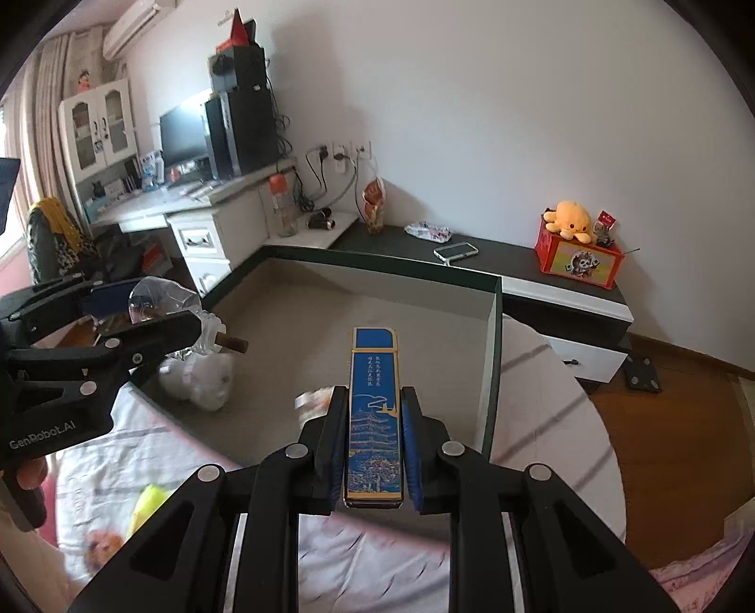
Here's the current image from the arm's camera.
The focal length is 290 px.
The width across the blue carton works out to 0.7 in.
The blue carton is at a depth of 3.2 in.
